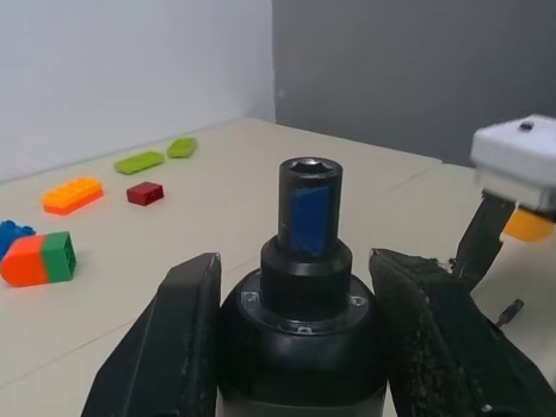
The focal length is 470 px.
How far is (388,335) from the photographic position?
3.36 inches

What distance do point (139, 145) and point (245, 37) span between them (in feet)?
0.889

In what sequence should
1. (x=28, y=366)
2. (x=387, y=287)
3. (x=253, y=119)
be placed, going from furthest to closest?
(x=253, y=119) > (x=28, y=366) > (x=387, y=287)

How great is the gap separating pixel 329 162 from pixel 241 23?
79.3cm

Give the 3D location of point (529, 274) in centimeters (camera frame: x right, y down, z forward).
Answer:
(18.8, 5.0, 35.7)

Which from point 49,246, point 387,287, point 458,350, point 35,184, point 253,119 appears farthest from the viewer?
point 253,119

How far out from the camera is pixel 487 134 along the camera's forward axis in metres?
0.207

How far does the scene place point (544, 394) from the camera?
6.3 cm

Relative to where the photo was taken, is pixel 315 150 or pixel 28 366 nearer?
pixel 28 366

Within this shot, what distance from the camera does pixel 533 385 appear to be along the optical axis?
6.3cm

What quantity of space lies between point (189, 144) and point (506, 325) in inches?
20.06

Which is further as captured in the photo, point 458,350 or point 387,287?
point 387,287

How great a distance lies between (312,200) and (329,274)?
0.042 ft

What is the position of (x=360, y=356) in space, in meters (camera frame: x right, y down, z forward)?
(0.014, 0.025, 0.079)

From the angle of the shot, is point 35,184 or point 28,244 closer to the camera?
point 28,244

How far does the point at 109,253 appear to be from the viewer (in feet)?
1.365

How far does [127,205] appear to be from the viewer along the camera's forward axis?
20.27 inches

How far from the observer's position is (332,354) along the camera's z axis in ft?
0.252

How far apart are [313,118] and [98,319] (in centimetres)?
62.2

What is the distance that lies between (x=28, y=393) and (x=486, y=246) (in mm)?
281

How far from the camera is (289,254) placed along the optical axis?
0.080 metres

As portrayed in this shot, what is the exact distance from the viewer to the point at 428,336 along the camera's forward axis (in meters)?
0.069

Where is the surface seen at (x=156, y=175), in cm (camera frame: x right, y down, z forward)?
(-15.7, -4.2, 60.2)
